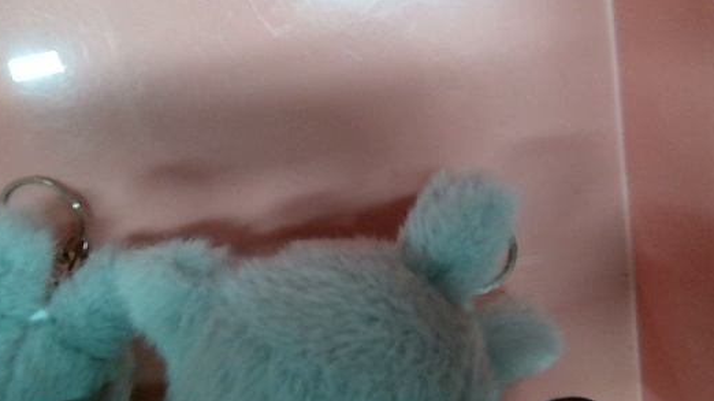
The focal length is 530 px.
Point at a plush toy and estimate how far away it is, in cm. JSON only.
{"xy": [333, 364], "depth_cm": 8.8}
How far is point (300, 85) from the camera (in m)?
0.137
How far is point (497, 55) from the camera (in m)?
0.134
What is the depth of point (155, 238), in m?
0.149
